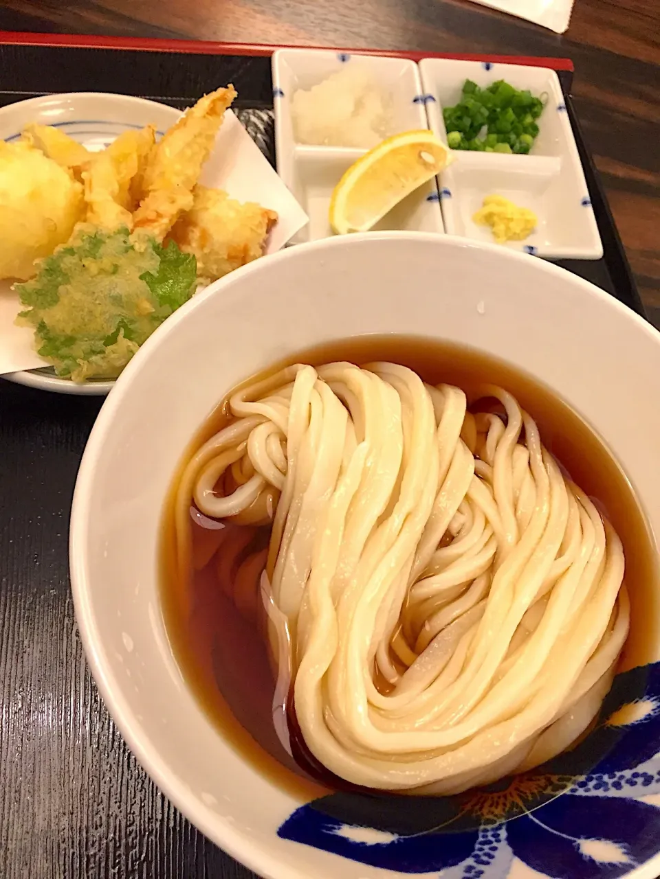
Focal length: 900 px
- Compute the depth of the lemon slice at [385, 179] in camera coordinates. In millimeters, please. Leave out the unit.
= 373
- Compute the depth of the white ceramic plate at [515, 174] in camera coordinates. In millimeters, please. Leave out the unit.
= 409
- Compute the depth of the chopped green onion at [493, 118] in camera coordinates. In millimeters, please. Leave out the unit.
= 417
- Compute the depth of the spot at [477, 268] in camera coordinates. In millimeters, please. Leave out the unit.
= 253
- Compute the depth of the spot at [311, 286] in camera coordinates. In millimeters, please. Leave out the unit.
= 255
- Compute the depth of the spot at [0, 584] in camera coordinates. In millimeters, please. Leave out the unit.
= 280
